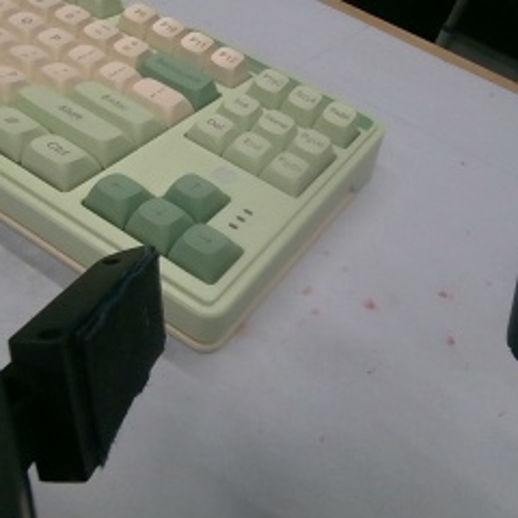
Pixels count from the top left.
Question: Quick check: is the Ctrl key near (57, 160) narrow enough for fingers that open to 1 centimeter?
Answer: No.

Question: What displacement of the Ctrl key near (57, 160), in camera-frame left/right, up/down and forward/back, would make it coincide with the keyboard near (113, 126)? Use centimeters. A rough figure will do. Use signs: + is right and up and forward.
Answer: (+1, +2, +2)

